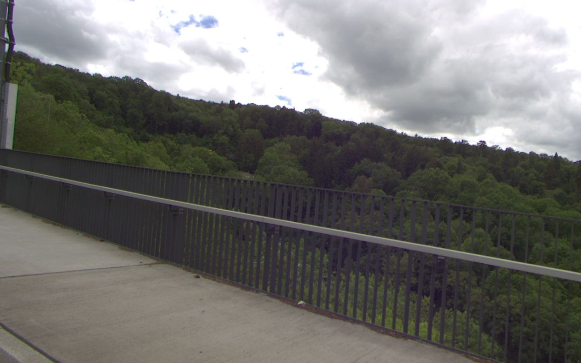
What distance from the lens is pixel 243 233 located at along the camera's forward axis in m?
5.71

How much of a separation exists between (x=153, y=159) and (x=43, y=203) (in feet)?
242

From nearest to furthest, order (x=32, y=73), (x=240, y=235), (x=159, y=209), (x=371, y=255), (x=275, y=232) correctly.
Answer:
(x=371, y=255) < (x=275, y=232) < (x=240, y=235) < (x=159, y=209) < (x=32, y=73)

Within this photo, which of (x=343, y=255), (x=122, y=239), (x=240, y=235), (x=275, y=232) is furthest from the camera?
(x=122, y=239)

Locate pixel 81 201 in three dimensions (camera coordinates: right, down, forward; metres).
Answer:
(-3.80, 0.36, 8.67)

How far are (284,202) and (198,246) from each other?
163cm

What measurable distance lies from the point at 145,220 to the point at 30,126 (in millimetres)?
22937

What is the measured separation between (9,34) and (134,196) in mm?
9830

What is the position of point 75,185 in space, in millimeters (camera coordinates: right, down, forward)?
(-3814, 79, 8494)

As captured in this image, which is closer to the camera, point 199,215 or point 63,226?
point 199,215

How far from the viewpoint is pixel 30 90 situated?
83.8 feet

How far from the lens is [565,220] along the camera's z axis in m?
3.39

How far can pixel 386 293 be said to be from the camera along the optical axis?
1323 inches

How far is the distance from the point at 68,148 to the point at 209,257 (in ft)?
84.6

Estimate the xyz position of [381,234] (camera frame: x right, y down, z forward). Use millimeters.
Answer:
(938, 519, 4423)

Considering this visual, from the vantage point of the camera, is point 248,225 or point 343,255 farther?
point 248,225

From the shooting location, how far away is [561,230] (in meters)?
3.47

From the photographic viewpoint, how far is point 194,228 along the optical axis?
20.7 ft

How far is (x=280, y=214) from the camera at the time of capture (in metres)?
5.35

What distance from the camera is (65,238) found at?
793cm

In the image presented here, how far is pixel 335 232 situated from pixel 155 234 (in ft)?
11.4

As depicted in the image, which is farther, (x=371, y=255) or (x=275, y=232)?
(x=275, y=232)

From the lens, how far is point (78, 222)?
8.66m
